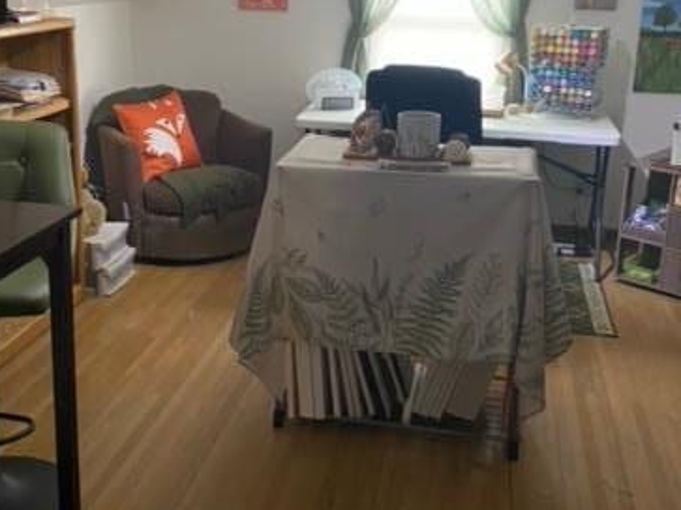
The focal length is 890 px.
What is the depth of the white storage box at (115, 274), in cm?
414.5
